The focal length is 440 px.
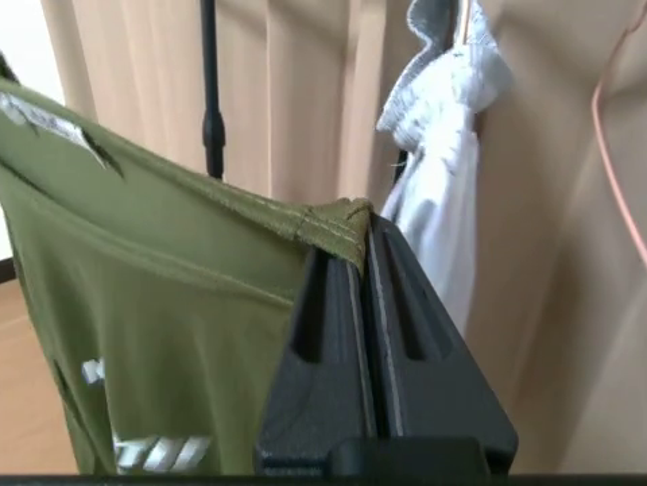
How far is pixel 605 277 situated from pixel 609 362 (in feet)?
0.359

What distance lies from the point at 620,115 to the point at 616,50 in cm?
5.8

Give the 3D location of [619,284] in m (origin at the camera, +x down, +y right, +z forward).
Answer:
(0.045, 0.321, 0.469)

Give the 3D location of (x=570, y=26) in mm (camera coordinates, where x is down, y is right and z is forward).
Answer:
(-204, 233, 406)

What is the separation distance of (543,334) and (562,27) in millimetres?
361

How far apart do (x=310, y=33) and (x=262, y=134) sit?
183mm

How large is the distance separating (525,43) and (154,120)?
0.822 metres

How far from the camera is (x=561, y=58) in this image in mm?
424

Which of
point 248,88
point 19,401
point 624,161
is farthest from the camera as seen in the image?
point 19,401

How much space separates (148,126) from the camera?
1013 millimetres

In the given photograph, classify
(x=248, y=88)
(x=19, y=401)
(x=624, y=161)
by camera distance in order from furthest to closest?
(x=19, y=401) → (x=248, y=88) → (x=624, y=161)

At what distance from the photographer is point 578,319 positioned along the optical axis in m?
0.519

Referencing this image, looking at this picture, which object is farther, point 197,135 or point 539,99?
point 197,135

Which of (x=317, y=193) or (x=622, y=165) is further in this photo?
(x=317, y=193)

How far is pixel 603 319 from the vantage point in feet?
1.630

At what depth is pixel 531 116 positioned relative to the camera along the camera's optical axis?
0.469 meters

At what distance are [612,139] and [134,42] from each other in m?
0.918

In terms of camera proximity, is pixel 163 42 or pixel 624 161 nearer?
pixel 624 161

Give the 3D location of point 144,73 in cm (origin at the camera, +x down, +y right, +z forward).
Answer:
(-37.5, -39.6, 96.1)

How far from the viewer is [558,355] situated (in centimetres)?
55.7

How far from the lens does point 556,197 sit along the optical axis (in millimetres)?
489

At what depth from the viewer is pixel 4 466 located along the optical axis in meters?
1.023

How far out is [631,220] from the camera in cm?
43.3
